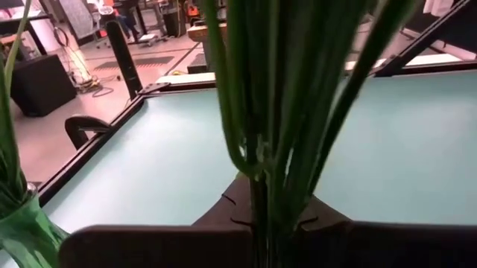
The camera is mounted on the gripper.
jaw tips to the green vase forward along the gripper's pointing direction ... 0.021 m
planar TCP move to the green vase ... left 0.140 m and down 0.055 m
